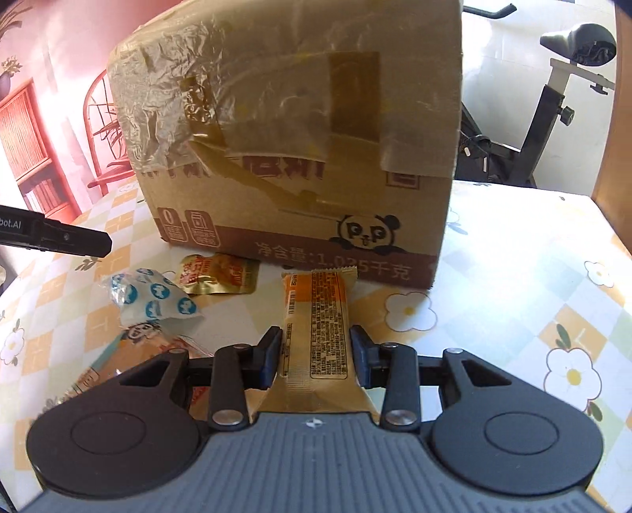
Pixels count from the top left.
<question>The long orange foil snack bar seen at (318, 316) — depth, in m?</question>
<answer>0.141 m.</answer>
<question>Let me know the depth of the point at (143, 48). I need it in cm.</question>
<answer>15.8 cm.</answer>
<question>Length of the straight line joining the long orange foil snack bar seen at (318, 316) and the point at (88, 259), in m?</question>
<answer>0.358 m.</answer>
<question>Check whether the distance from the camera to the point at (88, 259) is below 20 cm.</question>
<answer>No.</answer>
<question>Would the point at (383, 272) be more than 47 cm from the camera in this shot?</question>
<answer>No.</answer>
